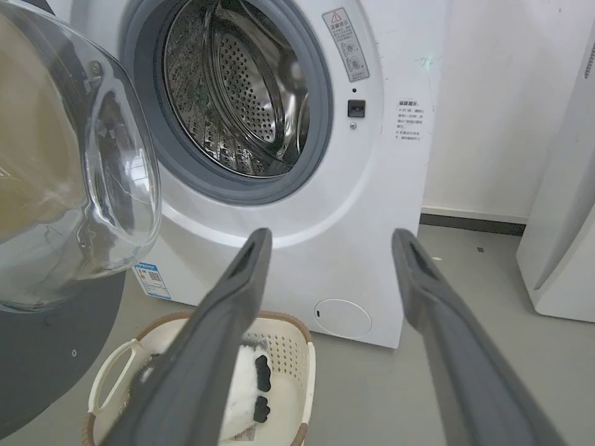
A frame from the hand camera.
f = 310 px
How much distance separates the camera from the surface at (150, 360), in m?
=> About 0.520 m
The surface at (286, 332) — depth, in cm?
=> About 53.4 cm
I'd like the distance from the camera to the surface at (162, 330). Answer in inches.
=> About 21.5 in
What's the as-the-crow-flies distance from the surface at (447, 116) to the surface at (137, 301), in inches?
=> About 36.9 in
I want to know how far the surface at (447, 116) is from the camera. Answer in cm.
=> About 77.4 cm
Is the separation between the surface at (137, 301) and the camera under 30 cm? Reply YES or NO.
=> NO
